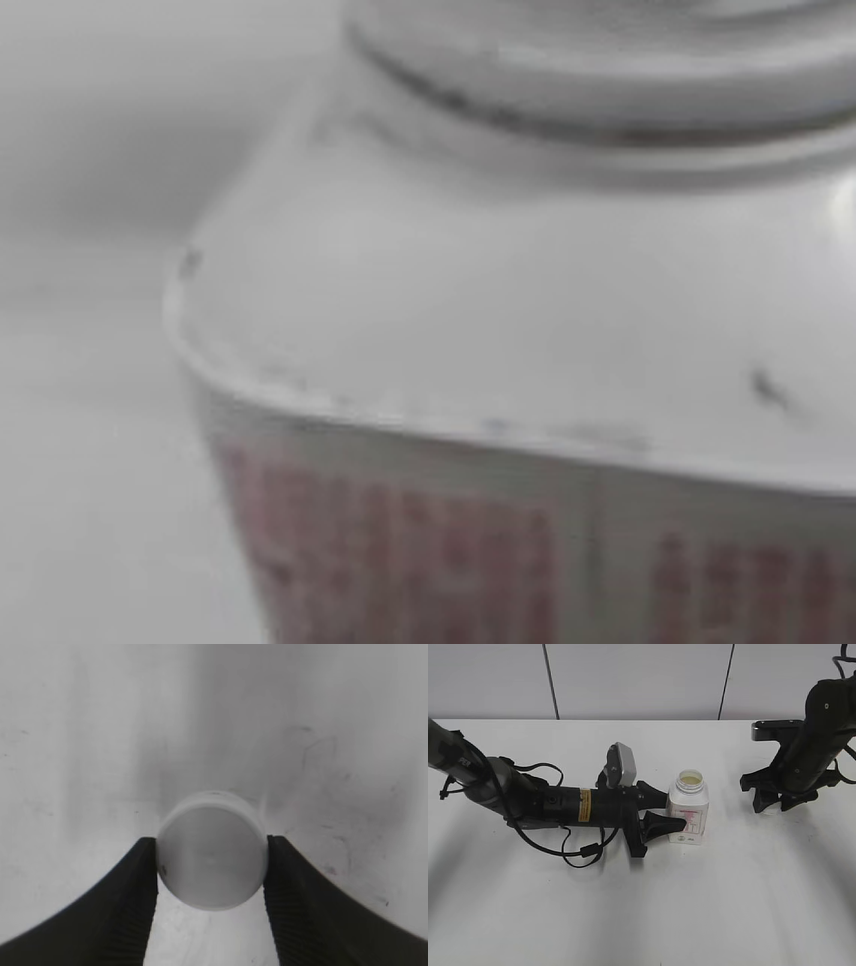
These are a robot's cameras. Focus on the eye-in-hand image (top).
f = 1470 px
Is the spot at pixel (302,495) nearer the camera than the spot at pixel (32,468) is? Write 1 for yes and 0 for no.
1
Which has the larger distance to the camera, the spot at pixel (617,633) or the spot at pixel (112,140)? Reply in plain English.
The spot at pixel (112,140) is deeper.
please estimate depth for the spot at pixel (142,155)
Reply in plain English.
Maybe 12.0 inches.
